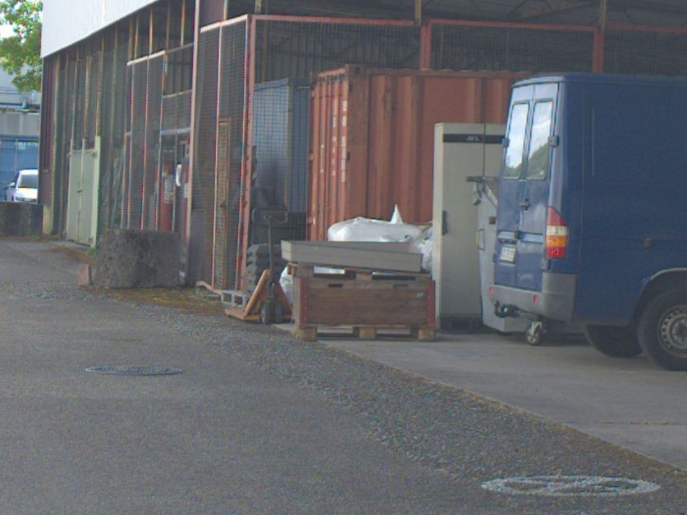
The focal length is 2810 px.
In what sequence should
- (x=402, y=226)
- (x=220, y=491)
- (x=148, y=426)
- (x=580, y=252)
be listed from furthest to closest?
1. (x=402, y=226)
2. (x=580, y=252)
3. (x=148, y=426)
4. (x=220, y=491)

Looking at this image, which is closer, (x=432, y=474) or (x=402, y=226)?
(x=432, y=474)

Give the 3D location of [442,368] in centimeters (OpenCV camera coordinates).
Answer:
(76, 85, 2167)

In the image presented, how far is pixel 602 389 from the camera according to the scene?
20.0 meters

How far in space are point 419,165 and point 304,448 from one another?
13.8 meters

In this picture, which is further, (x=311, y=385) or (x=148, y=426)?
(x=311, y=385)

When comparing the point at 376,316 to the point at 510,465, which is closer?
the point at 510,465

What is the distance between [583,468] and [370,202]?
14744 mm

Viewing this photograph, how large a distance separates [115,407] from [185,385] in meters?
1.77

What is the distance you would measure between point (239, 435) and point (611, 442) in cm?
211

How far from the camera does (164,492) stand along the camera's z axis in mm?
13220

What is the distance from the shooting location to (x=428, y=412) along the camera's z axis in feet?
59.1

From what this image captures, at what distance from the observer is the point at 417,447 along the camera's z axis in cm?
1574

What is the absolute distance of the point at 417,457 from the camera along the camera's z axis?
15.2 metres

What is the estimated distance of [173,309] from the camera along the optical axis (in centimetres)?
2950

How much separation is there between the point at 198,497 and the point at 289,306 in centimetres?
1450

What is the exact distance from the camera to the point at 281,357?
22.8 m

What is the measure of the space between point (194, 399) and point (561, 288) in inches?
179

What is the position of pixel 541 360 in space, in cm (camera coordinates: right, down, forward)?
(159, 82, 2276)

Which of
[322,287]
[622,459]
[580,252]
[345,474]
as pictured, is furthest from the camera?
[322,287]

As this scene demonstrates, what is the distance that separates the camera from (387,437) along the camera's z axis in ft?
53.4

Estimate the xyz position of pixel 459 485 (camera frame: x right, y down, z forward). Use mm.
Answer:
(570, 1115, 13961)

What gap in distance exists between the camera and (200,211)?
1551 inches
